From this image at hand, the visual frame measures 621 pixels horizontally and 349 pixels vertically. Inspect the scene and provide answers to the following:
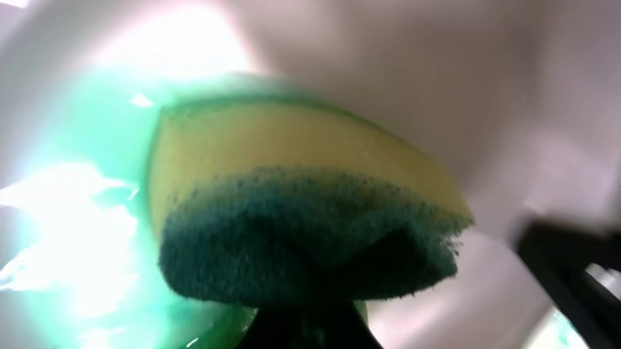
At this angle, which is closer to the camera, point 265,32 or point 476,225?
point 265,32

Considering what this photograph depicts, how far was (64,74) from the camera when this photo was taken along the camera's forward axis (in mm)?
62

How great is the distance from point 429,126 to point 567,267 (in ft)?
0.269

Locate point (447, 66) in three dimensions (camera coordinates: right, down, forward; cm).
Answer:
(3.7, -2.9, 8.5)

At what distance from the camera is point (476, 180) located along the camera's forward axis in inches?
4.31

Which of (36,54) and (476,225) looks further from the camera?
(476,225)

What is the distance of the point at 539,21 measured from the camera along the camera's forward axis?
8.6 cm

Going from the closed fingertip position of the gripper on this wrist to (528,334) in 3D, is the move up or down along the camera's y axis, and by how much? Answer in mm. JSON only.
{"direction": "down", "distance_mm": 47}

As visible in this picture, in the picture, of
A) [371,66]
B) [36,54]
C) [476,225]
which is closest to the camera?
[36,54]

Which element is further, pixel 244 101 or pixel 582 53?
pixel 582 53

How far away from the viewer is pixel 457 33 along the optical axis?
0.264 feet

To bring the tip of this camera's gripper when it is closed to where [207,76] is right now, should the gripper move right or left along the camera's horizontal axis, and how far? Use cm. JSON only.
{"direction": "left", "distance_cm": 2.2}

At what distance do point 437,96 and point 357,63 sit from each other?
2.6 centimetres

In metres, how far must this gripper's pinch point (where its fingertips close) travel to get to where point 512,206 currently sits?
0.086

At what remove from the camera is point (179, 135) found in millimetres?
72

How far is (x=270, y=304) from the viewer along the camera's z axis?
77mm

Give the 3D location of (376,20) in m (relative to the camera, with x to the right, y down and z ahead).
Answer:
(0.016, -0.036, 0.074)

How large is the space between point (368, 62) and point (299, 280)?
0.057m

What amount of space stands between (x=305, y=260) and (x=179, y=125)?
0.043 m

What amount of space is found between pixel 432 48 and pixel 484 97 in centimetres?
2.5

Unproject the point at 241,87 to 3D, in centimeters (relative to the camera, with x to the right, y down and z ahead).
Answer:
(-1.6, -2.0, 7.4)

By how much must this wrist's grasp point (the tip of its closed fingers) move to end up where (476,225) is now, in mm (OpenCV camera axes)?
(65, -14, 25)

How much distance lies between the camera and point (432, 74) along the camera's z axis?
0.277 ft

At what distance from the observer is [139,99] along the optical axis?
6.8cm

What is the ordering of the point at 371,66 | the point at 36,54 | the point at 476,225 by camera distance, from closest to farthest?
the point at 36,54, the point at 371,66, the point at 476,225

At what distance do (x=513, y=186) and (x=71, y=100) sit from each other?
0.137m

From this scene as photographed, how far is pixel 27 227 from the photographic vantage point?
2.81 inches
